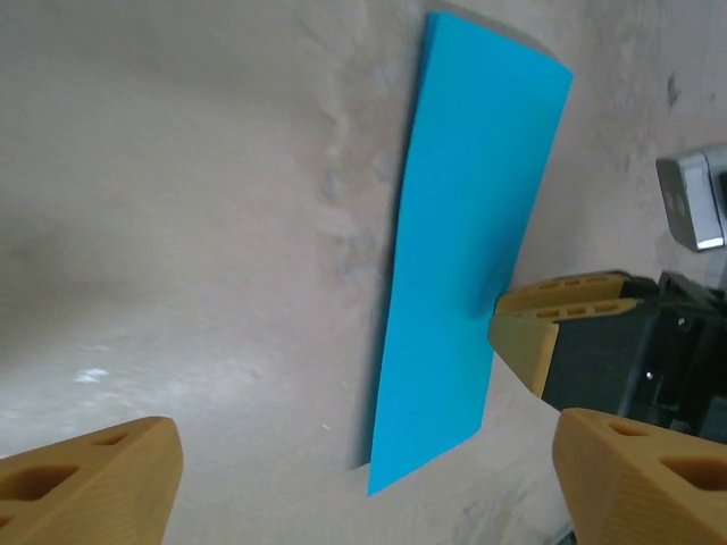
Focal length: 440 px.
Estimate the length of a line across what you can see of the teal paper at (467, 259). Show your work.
Actual size ≈ 20.9 cm
Endpoints: (438, 454), (501, 36)
Size in pixels = √((501 − 438)² + (454 − 36)²) = 423 px
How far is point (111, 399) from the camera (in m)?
0.122
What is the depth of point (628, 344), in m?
0.175
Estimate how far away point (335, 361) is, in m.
0.175
